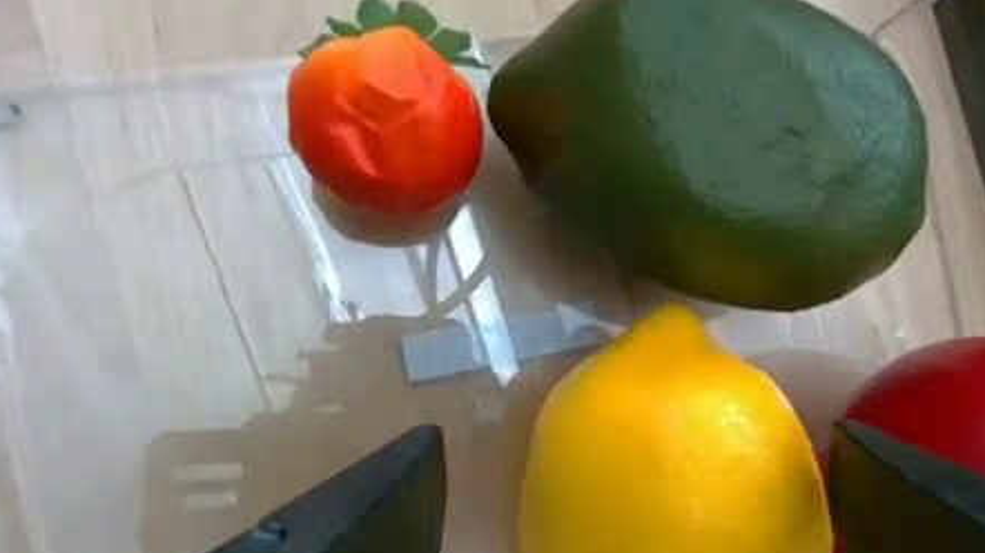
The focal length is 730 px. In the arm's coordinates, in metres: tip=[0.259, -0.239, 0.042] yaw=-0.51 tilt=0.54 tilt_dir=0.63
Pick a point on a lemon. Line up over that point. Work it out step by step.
Lemon: at (674, 527)
Spot straight below the gripper: (626, 471)
Error right in the picture ≈ 0.003 m
Error up in the picture ≈ -0.007 m
Picture right, in the arm's axes = (cos(yaw), sin(yaw)) = (cos(-0.51), sin(-0.51)) = (0.873, -0.488)
Picture up, in the arm's axes = (-sin(yaw), cos(yaw)) = (0.488, 0.873)
Move = error right × picture right + error up × picture up = 0.003 × (0.873, -0.488) + (-0.007) × (0.488, 0.873) = (-0.001, -0.008) m
New position = tip + move = (0.259, -0.239) + (-0.001, -0.008) = (0.258, -0.247) m
Length of the move = √((-0.001)² + (-0.008)²) = 0.008 m
Lined up before moving (within 0.02 m)? 0.008 < 0.02, so yes
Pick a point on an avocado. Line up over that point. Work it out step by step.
Avocado: at (716, 134)
Spot straight below the gripper: (626, 471)
Error right in the picture ≈ 0.011 m
Error up in the picture ≈ 0.050 m
Picture right, in the arm's axes = (cos(yaw), sin(yaw)) = (cos(-0.51), sin(-0.51)) = (0.873, -0.488)
Picture up, in the arm's axes = (-sin(yaw), cos(yaw)) = (0.488, 0.873)
Move = error right × picture right + error up × picture up = 0.011 × (0.873, -0.488) + 0.050 × (0.488, 0.873) = (0.034, 0.038) m
New position = tip + move = (0.259, -0.239) + (0.034, 0.038) = (0.293, -0.201) m
Length of the move = √(0.034² + 0.038²) = 0.051 m
Lined up before moving (within 0.02 m)? 0.051 ≥ 0.02, so no
